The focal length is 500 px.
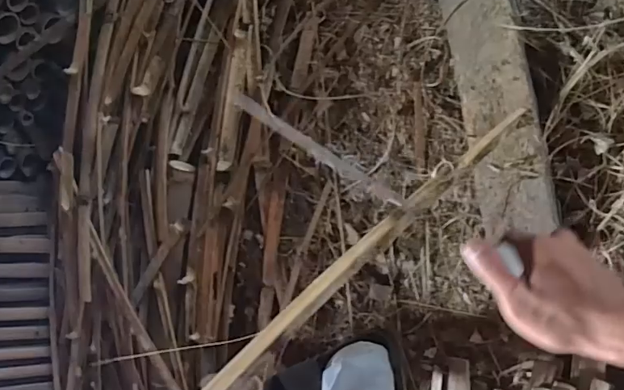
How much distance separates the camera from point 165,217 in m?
1.060

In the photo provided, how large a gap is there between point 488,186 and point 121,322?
0.885m

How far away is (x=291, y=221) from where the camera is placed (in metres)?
0.983

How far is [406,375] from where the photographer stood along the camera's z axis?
887 millimetres

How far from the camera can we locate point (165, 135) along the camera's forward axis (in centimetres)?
106.1

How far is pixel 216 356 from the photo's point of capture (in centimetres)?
115.2

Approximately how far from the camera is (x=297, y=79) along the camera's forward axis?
3.089 feet

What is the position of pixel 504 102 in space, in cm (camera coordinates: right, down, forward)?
(26.9, -13.4, 66.1)

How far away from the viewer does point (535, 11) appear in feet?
2.231

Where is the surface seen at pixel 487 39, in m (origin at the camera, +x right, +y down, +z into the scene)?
(0.247, -0.230, 0.672)

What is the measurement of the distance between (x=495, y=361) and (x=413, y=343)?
0.530 feet

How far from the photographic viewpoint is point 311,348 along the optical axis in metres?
1.003

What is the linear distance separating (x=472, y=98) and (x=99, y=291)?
0.940 meters

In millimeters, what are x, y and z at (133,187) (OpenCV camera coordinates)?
(-436, -19, 1150)

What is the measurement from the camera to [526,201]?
2.151ft
